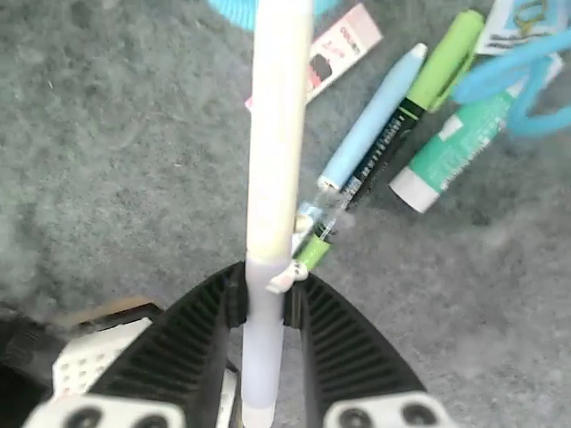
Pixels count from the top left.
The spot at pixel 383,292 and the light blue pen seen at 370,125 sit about 0.093m from each other.
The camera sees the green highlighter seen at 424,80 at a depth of 0.171m.
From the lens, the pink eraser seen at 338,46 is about 0.159m away.
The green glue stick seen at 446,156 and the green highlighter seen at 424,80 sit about 0.034m from each other.
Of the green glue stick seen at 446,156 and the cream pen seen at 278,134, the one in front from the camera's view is the cream pen.
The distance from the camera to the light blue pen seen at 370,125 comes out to 0.176m.
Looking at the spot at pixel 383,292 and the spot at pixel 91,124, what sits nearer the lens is the spot at pixel 91,124.
